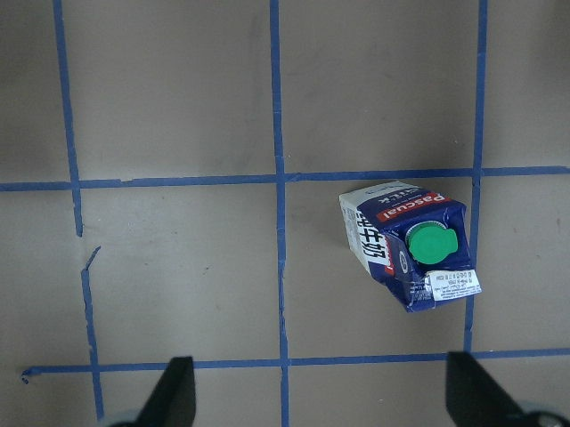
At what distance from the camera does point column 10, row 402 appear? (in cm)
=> Depth: 54.4 centimetres.
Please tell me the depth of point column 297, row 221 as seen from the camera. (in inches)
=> I'd say 20.0 inches.
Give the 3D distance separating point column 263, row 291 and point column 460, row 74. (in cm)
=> About 35.1 centimetres, straight-line.
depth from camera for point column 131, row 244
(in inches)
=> Somewhere near 20.0 inches.
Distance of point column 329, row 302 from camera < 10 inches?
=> No.
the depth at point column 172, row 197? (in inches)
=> It's 19.7 inches away.
